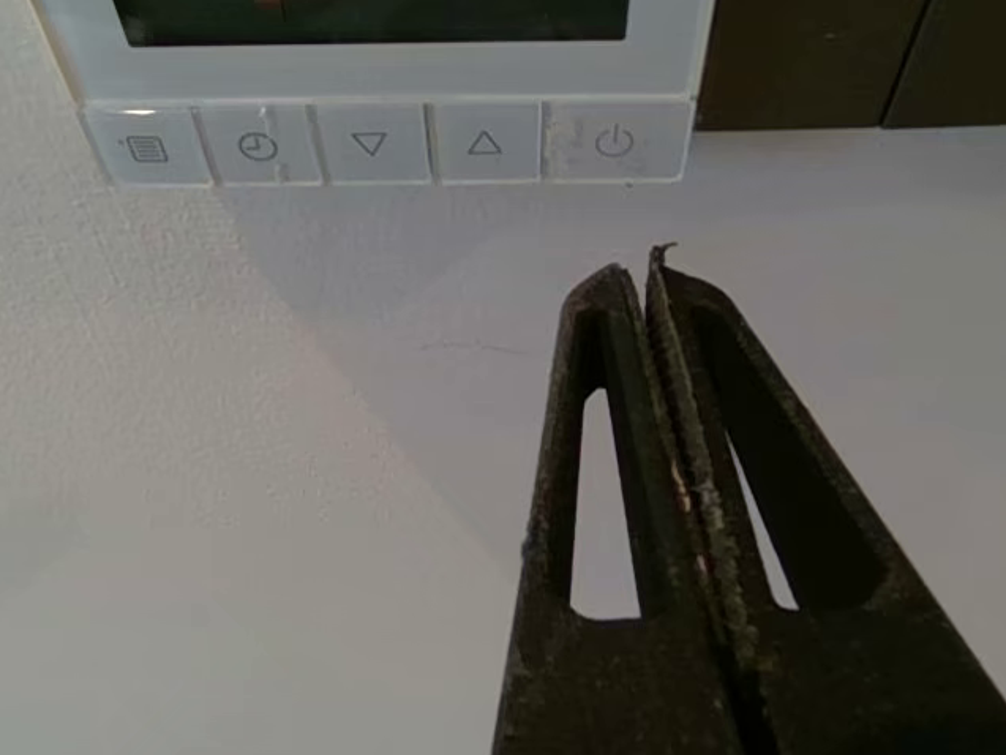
true length of the power button at <613, 144>: 0.02 m
the buttons at <375, 144> distance to camera: 0.15 m
